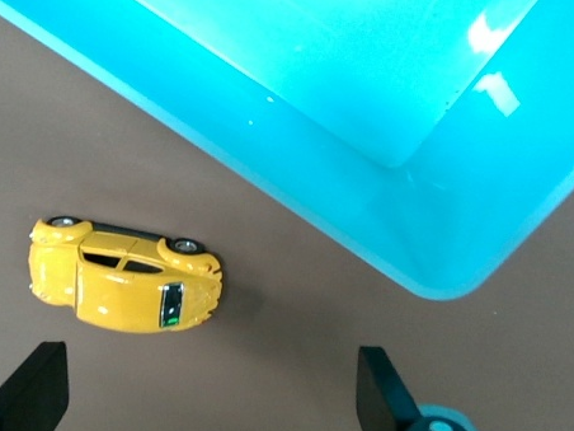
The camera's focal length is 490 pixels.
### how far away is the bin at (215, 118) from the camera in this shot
Roughly 16.2 centimeters

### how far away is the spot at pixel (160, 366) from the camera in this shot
Roughly 29.8 centimeters

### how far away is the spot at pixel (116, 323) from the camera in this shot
Roughly 24.6 centimeters

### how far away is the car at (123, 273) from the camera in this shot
Roughly 23.9 centimeters

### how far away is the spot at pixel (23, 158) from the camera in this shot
Roughly 25.5 centimeters

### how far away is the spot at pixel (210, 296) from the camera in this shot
Roughly 26.3 centimeters

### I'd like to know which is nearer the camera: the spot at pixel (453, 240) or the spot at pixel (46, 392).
The spot at pixel (46, 392)

